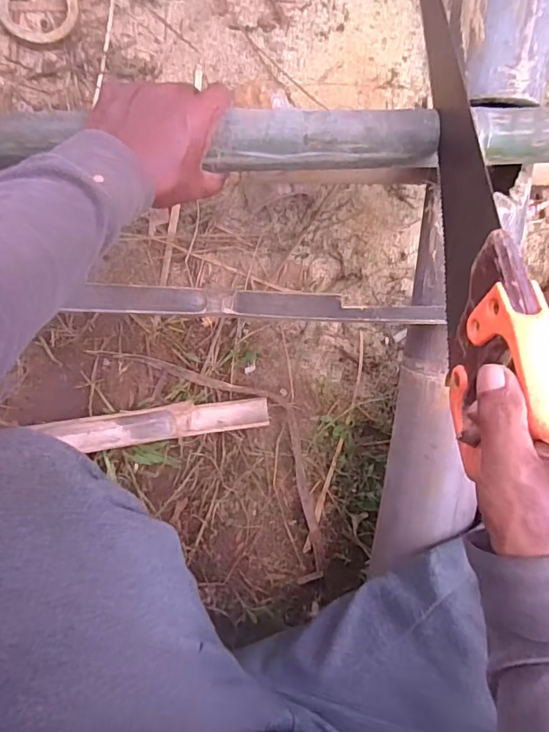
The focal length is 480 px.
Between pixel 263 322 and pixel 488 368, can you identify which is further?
pixel 263 322

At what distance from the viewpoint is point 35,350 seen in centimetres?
54.6

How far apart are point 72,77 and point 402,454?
554 mm

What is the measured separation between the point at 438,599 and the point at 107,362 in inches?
16.59

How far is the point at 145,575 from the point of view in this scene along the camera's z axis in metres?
0.244

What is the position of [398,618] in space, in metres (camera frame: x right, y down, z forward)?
(0.116, 0.235, 0.455)

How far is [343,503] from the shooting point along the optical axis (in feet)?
1.985

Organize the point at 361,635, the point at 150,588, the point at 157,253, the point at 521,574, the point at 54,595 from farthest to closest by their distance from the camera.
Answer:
the point at 157,253, the point at 361,635, the point at 521,574, the point at 150,588, the point at 54,595

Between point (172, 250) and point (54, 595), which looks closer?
point (54, 595)

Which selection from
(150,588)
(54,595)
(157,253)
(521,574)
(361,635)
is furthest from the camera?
(157,253)

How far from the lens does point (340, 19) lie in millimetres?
590

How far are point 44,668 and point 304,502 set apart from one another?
42.0cm

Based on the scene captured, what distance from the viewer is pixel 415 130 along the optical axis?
0.403 metres

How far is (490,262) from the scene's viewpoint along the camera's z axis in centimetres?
31.6

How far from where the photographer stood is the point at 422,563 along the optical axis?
18.98 inches

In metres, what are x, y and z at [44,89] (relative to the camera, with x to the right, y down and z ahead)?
(-0.260, -0.312, 0.533)

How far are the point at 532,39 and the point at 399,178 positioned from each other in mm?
154

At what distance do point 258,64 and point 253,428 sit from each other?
0.442 metres

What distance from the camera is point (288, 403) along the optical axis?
1.895 ft

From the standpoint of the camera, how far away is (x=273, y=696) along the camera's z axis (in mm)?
393

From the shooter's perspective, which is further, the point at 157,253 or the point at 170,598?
the point at 157,253

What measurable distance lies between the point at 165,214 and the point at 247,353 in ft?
0.620

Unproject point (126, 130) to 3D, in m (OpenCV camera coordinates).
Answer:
(-0.110, -0.175, 0.352)
